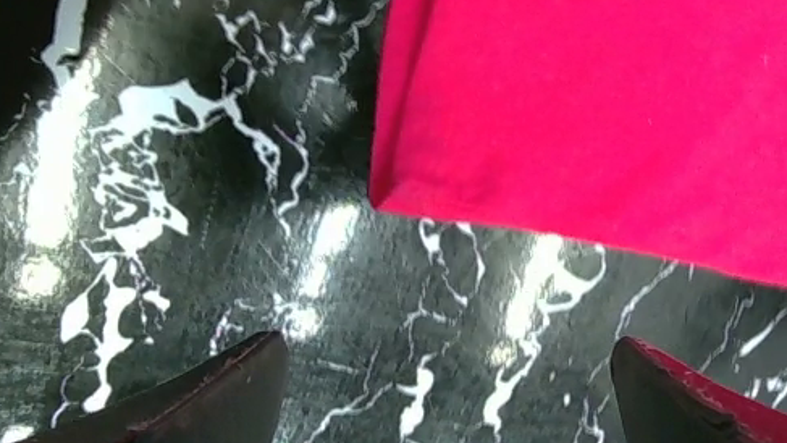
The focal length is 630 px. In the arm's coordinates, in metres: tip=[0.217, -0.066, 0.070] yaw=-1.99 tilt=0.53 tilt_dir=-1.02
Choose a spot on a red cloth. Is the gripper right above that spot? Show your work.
Red cloth: pixel (703, 71)
Where the gripper would land: (389, 252)
Gap right in the picture ≈ 0.106 m
Gap up in the picture ≈ 0.054 m
Picture right, in the arm's axes = (cos(yaw), sin(yaw)) = (cos(-1.99), sin(-1.99)) = (-0.407, -0.913)
Picture up, in the arm's axes = (-sin(yaw), cos(yaw)) = (0.913, -0.407)
Move = gap right × picture right + gap up × picture up = 0.106 × (-0.407, -0.913) + 0.054 × (0.913, -0.407) = (0.006, -0.119) m
Goal = tip + move = (0.217, -0.066) + (0.006, -0.119) = (0.223, -0.185) m
Length of the move = √(0.006² + (-0.119)²) = 0.119 m
Lined up (within 0.02 m)? 0.119 ≥ 0.02, so no
